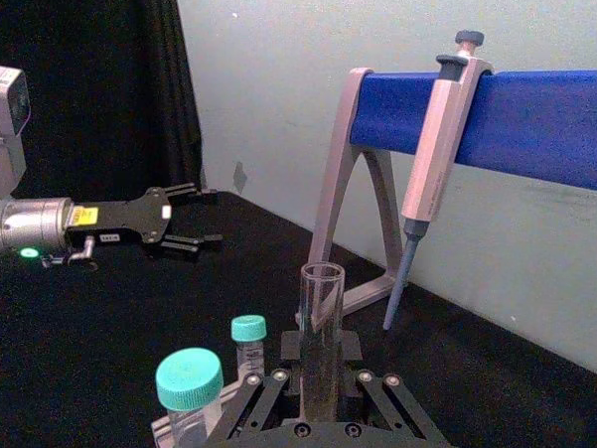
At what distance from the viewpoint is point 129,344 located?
1.381ft

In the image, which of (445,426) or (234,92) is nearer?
(445,426)

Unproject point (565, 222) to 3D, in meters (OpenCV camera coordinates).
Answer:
(0.248, -0.002, 0.358)

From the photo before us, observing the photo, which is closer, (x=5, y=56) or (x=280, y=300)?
(x=280, y=300)

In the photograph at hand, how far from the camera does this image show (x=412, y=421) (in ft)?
0.387

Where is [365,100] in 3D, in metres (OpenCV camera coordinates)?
(0.064, -0.118, 0.371)

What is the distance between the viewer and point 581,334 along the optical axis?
37.1 centimetres

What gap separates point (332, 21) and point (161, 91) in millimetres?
567

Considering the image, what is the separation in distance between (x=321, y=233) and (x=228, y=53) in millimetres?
545

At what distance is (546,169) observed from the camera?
0.798ft

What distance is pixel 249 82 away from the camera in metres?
0.756

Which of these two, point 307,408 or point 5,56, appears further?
point 5,56

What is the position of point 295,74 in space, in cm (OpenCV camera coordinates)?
(-0.5, -24.4, 63.5)

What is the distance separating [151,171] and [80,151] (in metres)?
0.170

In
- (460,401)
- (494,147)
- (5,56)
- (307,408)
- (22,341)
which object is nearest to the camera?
(307,408)

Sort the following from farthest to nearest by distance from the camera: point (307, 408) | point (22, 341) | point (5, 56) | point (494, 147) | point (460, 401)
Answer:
point (5, 56) → point (22, 341) → point (460, 401) → point (494, 147) → point (307, 408)

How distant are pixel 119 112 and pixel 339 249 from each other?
66.4cm

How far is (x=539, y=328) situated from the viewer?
40.3 centimetres

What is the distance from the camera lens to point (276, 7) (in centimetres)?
62.7

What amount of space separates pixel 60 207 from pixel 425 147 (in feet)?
1.126

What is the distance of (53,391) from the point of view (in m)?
0.359

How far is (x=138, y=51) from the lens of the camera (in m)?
0.928

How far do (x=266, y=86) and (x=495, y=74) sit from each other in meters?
0.505
